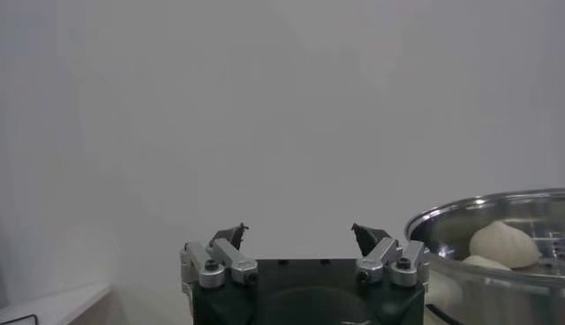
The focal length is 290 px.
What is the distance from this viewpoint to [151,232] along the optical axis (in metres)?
0.651

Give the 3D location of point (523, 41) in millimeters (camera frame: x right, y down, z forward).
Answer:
(501, -256, 602)

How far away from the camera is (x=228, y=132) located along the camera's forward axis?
24.88 inches

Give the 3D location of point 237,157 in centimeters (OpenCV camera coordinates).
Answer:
(-10.1, -1.3, 63.7)

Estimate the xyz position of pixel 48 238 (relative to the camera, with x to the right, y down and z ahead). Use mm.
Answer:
(-531, 167, 647)

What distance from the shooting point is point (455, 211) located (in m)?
0.445

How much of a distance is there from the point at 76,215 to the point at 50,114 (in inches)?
8.97

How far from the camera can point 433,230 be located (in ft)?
1.404

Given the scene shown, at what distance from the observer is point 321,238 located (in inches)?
25.94

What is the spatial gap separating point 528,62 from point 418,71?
23.0 cm

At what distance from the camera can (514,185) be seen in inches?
25.24

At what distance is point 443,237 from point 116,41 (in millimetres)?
723

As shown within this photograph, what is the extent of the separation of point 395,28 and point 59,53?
715 mm

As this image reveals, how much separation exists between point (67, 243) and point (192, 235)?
0.285 meters

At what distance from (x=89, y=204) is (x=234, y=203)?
32.3 centimetres

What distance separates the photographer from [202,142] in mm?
633

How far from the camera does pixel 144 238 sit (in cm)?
65.2

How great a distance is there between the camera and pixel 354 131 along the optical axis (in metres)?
0.634
